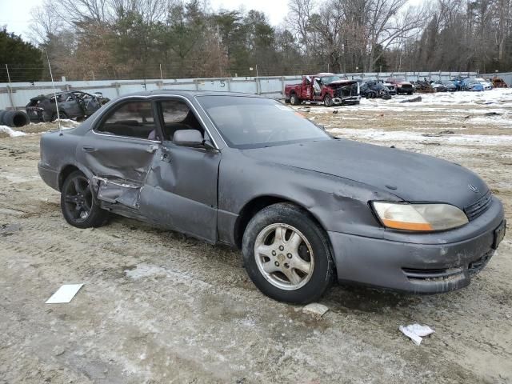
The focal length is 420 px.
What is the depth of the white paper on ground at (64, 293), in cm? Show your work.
Edge pixels: (45, 303), (83, 284)
Actual span: about 32.3 cm
Span in pixels = sqrt((83 - 45)^2 + (303 - 284)^2) = 42 px
Depth = focal length * actual span / span in pixels = 420 * 32.3 / 42 = 323.0 cm
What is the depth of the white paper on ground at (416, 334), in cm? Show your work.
Edge pixels: (399, 326), (421, 343)
Actual span: about 17.5 cm
Span in pixels = sqrt((421 - 399)^2 + (343 - 326)^2) = 28 px
Depth = focal length * actual span / span in pixels = 420 * 17.5 / 28 = 262.5 cm
